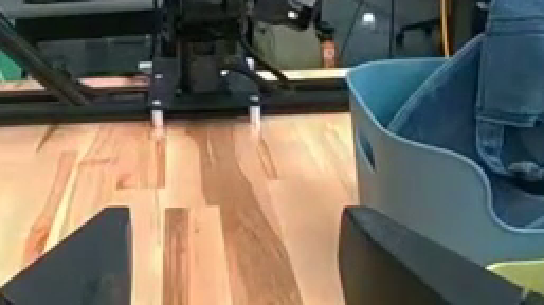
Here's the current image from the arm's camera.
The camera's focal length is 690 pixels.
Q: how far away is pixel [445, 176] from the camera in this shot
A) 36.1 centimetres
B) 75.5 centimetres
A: A) 36.1 centimetres
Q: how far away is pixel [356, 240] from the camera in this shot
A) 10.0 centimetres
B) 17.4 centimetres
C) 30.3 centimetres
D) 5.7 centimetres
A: A) 10.0 centimetres
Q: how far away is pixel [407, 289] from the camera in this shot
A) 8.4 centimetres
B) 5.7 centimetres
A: A) 8.4 centimetres
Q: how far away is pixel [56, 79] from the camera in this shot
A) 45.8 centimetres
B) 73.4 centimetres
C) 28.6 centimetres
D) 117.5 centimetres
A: B) 73.4 centimetres
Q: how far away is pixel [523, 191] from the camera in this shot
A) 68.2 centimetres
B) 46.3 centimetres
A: B) 46.3 centimetres
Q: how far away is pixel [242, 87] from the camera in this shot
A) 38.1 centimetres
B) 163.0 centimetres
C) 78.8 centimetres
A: C) 78.8 centimetres
